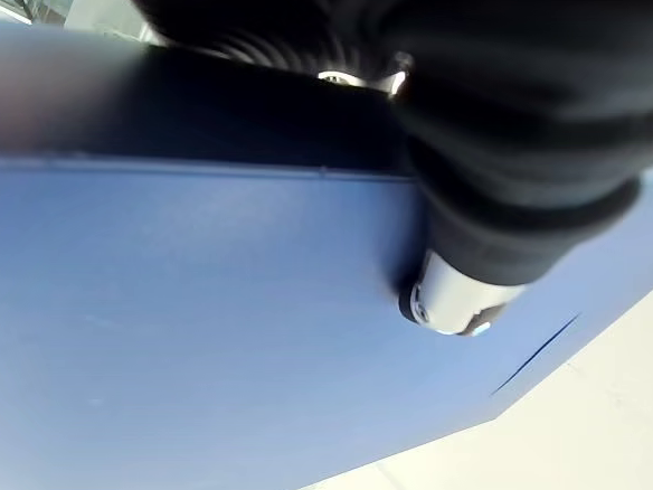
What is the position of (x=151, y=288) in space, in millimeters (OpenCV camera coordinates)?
(-34, 8, 68)

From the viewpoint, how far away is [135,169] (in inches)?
2.11

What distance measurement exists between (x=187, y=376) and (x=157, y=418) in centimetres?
2.1

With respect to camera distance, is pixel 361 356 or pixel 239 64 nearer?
pixel 239 64

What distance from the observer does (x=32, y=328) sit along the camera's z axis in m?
0.066

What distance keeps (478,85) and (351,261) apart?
4.4 cm

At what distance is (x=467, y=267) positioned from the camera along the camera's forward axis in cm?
7.1

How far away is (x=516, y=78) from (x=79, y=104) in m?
0.066

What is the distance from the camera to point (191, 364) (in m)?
0.087

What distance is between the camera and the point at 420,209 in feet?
0.246

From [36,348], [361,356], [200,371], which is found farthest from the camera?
[361,356]

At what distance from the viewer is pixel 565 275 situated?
0.121m

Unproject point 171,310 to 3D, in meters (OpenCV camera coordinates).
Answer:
(-0.032, 0.014, 0.074)

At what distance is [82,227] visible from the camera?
0.057 m

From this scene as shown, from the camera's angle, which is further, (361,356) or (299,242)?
(361,356)

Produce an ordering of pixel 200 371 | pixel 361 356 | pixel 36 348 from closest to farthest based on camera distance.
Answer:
pixel 36 348, pixel 200 371, pixel 361 356

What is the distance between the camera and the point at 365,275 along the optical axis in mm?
84

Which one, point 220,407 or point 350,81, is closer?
point 350,81

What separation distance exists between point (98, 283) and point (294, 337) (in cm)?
4.7

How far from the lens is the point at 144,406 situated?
0.093 m

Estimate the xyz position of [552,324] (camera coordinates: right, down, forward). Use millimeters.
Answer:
(107, 38, 153)

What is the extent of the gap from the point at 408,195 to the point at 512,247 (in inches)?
0.90
